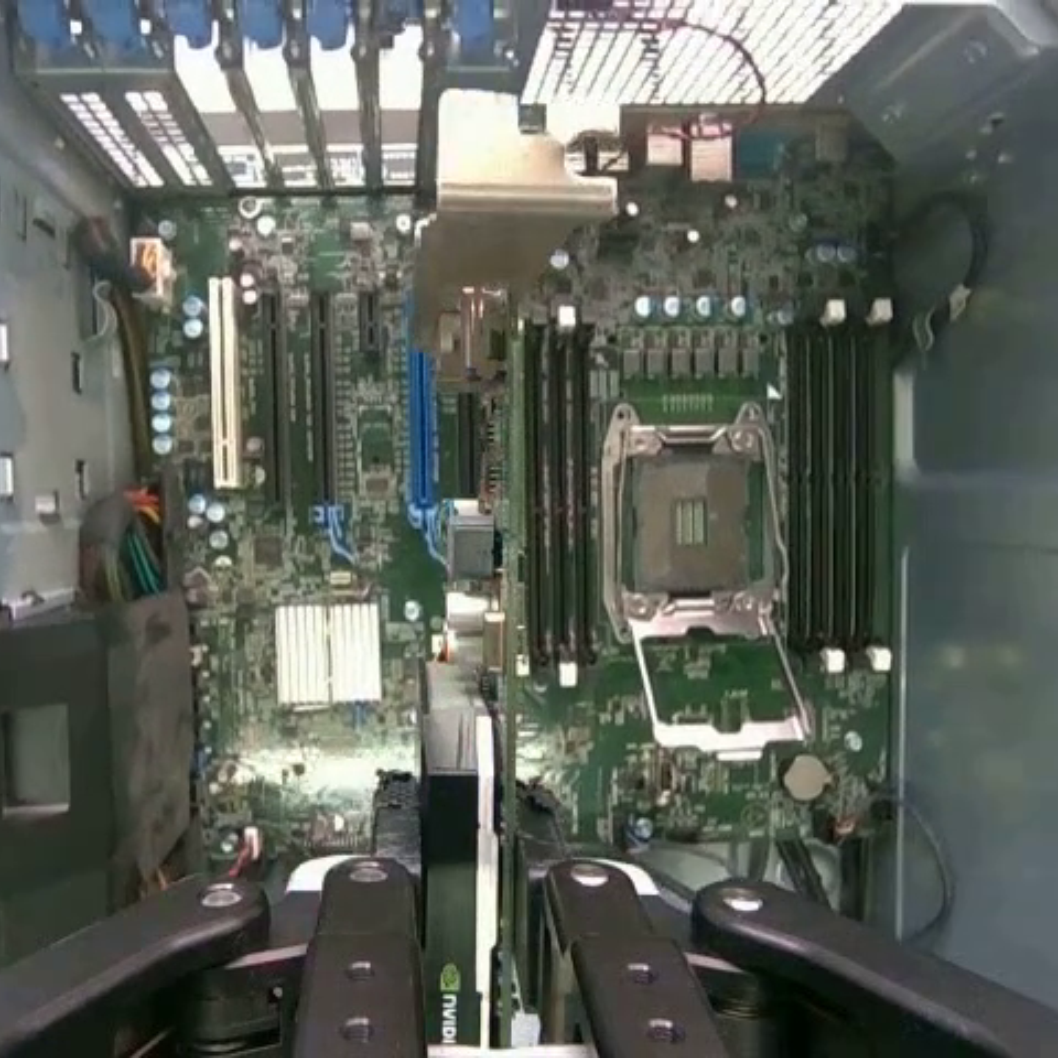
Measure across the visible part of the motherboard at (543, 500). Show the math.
True span ~ 30.8 cm
Endpoints: (179, 527), (890, 476)
Apparent span = sqrt((890 - 179)**2 + (527 - 476)**2) = 713 px
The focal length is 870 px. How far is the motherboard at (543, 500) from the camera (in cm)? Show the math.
Distance = focal length * true span / apparent span = 870 * 30.8 / 713 = 37.6 cm
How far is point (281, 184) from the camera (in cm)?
35.7
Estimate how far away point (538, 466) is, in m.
0.372
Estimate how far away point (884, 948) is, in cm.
8.8
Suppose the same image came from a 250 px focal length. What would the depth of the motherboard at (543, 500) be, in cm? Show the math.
Distance = focal length * true span / apparent span = 250 * 30.8 / 713 = 10.8 cm
